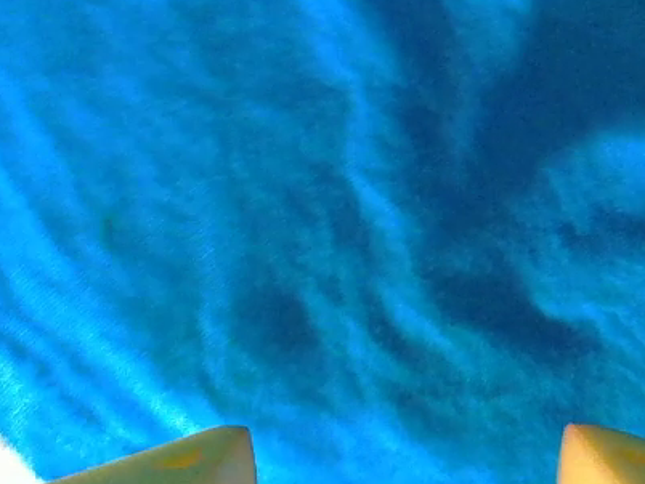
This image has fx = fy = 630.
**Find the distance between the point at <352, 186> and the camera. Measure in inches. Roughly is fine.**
4 inches.

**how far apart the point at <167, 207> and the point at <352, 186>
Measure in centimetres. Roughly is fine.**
Around 3 centimetres, point to point.

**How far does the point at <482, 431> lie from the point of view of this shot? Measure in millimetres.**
Estimated at 106 millimetres.

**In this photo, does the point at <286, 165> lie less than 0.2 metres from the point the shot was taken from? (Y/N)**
Y

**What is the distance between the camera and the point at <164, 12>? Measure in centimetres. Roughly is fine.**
9 centimetres from the camera.

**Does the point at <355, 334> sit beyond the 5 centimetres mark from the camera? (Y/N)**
Y

